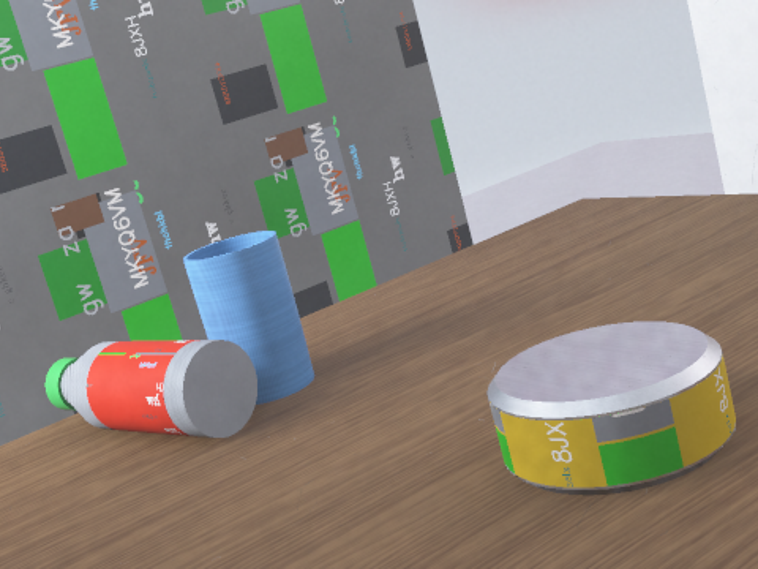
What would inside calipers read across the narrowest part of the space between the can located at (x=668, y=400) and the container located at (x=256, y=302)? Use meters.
0.17
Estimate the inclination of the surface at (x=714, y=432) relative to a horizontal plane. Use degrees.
90
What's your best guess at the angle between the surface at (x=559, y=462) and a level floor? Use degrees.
90
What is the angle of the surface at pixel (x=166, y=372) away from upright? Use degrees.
43
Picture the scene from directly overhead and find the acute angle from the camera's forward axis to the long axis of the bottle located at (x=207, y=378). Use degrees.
47
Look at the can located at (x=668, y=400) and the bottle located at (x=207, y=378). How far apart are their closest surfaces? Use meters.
0.16
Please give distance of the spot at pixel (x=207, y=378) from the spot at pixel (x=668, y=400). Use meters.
0.24
